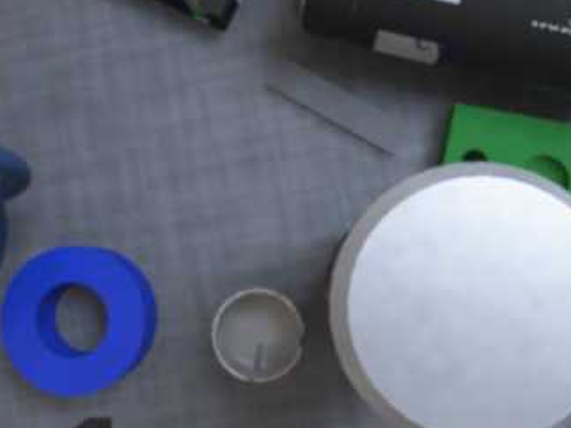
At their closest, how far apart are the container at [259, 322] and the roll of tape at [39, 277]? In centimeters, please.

2.9 cm.

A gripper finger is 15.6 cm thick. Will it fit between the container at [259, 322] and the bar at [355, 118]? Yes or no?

No.

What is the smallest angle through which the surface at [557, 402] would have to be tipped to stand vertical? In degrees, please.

90 deg.

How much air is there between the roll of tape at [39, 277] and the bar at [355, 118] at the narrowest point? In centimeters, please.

9.9 cm.

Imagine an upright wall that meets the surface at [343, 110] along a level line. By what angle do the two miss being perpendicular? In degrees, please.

0 deg.

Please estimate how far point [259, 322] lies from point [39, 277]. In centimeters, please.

9.5 cm.

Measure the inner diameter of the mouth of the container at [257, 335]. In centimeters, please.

3.5 cm.

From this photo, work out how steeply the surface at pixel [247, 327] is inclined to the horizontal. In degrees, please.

0 deg.

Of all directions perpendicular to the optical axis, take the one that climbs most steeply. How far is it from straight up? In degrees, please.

84 deg.

